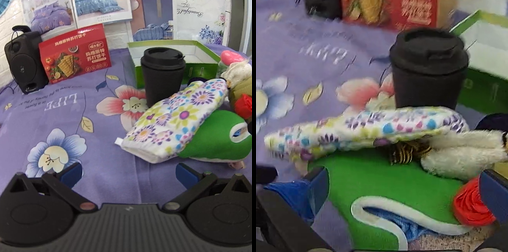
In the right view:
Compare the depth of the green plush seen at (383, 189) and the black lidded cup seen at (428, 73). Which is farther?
The black lidded cup
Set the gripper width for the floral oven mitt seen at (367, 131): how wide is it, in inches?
1.1 in
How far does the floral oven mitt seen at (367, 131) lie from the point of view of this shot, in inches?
8.1 in
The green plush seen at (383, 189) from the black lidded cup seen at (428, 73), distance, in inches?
4.8 in
